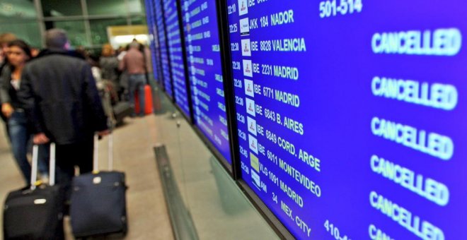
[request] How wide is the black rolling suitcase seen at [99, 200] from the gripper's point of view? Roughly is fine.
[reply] Probably around 0.5 metres.
